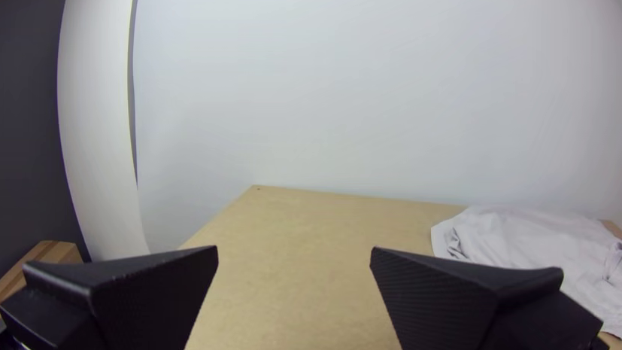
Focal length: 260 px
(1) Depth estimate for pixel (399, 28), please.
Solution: About 464 millimeters
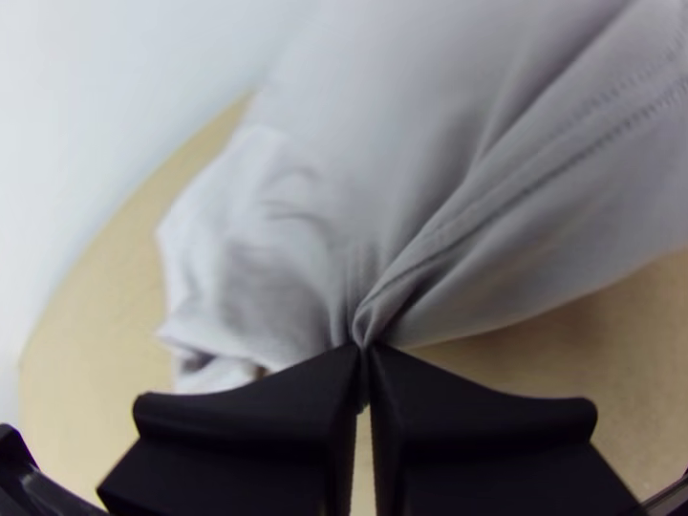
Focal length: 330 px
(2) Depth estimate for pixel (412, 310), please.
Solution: About 114 millimeters
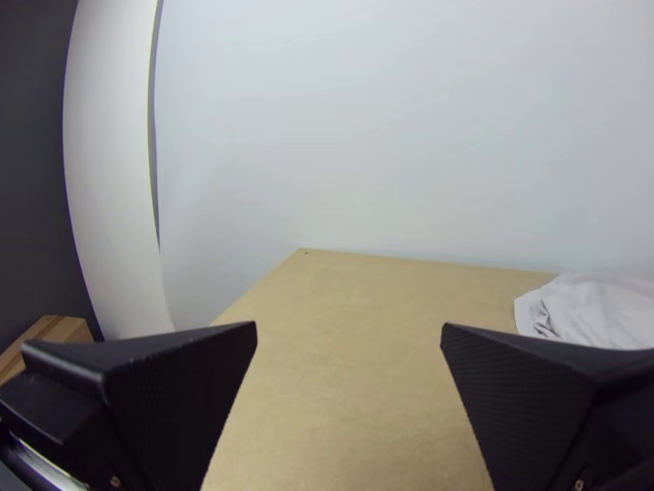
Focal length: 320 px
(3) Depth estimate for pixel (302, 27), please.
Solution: About 487 millimeters
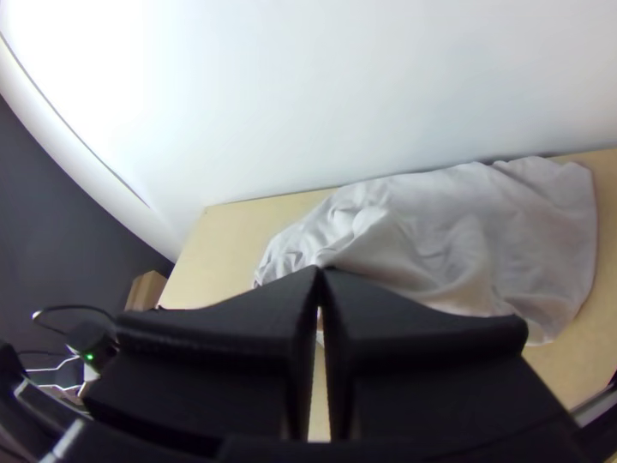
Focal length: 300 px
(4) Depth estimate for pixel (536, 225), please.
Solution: About 352 millimeters
